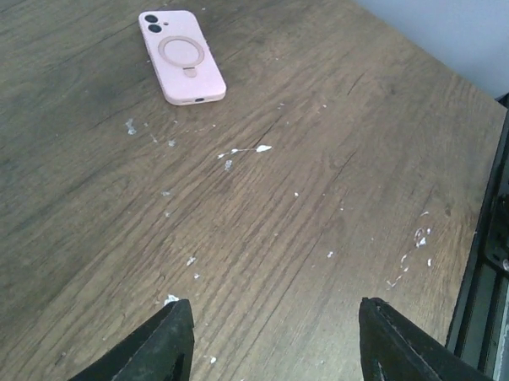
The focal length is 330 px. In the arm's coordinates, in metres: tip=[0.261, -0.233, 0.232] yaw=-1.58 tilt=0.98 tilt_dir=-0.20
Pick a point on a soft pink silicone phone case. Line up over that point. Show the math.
Soft pink silicone phone case: at (186, 69)
Going straight down, the gripper lands at: (204, 361)
Error right in the image ≈ -0.055 m
Error up in the image ≈ 0.324 m
Image right, in the arm's axes = (cos(yaw), sin(yaw)) = (cos(-1.58), sin(-1.58)) = (-0.009, -1.000)
Image up, in the arm's axes = (-sin(yaw), cos(yaw)) = (1.000, -0.009)
Move = error right × image right + error up × image up = -0.055 × (-0.009, -1.000) + 0.324 × (1.000, -0.009) = (0.324, 0.052) m
New position = tip + move = (0.261, -0.233) + (0.324, 0.052) = (0.585, -0.181) m
Distance to move = √(0.324² + 0.052²) = 0.328 m
Lined up already (within 0.02 m)? 0.328 ≥ 0.02, so no
